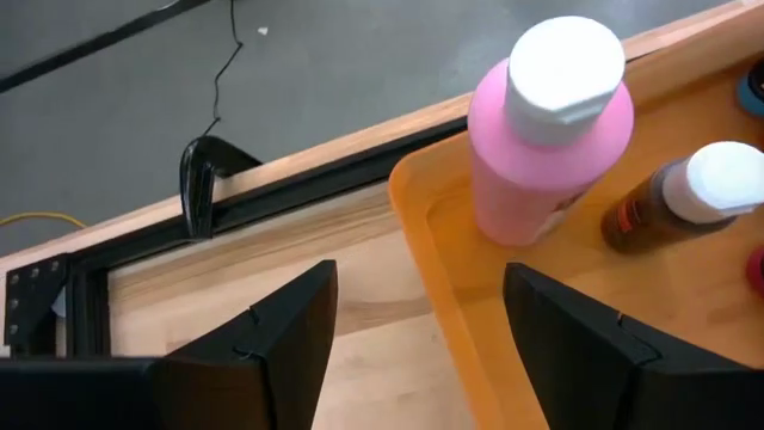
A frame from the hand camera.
- Gripper-view vertical move to the pink bottle located at (548, 133): Up
- claw tip to the brown bottle located at (681, 197) distance: 11 cm
- the pink bottle located at (548, 133) side relative to gripper (left/right): Right
